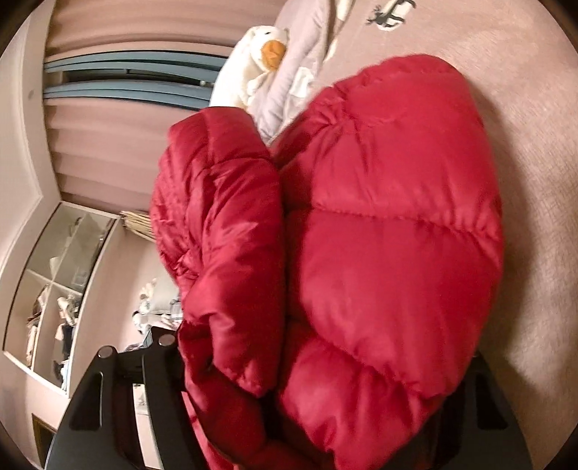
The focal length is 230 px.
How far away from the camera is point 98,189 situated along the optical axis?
1.49 m

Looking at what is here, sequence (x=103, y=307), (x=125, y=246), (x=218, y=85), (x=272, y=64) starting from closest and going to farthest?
1. (x=272, y=64)
2. (x=218, y=85)
3. (x=103, y=307)
4. (x=125, y=246)

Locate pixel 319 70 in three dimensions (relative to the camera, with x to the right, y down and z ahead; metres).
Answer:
(0.055, -0.299, 0.335)

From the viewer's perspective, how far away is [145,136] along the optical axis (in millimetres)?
1257

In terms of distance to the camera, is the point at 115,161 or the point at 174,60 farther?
the point at 115,161

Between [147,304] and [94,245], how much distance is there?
2.398 ft

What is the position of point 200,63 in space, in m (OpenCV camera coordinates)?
(-0.491, -0.958, 0.934)

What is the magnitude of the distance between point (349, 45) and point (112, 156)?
6.029ft

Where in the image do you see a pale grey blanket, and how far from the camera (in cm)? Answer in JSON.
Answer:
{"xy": [307, 60], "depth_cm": 36.1}

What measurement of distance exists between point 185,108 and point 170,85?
193mm

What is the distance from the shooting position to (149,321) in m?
1.36

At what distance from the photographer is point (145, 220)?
162.8cm

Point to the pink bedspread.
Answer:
(541, 160)

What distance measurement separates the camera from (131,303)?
1.48 meters

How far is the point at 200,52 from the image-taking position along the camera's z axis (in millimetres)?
880

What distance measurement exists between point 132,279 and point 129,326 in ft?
1.37

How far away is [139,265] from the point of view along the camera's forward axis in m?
1.70

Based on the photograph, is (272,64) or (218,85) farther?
(218,85)

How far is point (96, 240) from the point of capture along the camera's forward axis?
1474 millimetres
